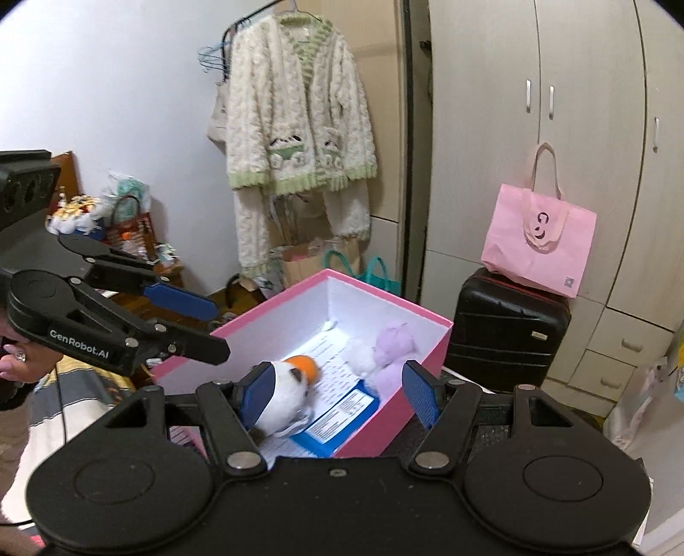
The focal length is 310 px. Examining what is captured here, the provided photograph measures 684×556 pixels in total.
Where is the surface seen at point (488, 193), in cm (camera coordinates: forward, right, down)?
(90.9, 48.8, -33.1)

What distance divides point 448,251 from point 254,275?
712mm

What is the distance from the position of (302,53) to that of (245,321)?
3.129 feet

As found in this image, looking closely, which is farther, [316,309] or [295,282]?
[295,282]

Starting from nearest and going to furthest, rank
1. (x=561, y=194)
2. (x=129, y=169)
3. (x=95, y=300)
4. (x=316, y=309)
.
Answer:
(x=95, y=300) < (x=316, y=309) < (x=561, y=194) < (x=129, y=169)

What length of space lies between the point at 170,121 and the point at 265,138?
0.671 metres

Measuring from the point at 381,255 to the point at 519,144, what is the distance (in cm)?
80.3

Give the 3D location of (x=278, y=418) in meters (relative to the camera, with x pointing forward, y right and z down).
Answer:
(0.335, -0.065, 0.136)

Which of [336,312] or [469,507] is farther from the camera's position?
[336,312]

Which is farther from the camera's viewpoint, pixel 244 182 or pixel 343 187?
pixel 343 187

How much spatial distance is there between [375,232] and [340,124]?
51.5cm

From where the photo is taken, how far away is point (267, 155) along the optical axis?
94.2cm

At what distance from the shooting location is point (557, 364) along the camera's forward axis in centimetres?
99.5

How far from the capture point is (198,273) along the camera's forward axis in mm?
1581

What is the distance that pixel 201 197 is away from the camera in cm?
144.5

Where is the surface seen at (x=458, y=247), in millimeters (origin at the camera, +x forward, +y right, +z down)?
(1062, 430, -174)

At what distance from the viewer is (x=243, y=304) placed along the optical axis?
69.88 inches

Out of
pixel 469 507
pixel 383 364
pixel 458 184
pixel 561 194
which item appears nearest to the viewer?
pixel 469 507

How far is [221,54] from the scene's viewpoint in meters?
1.021

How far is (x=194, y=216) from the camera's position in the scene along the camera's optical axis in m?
1.453

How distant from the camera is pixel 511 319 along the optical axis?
818 mm

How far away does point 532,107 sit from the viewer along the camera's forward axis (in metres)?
0.687

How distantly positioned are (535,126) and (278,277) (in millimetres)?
1174
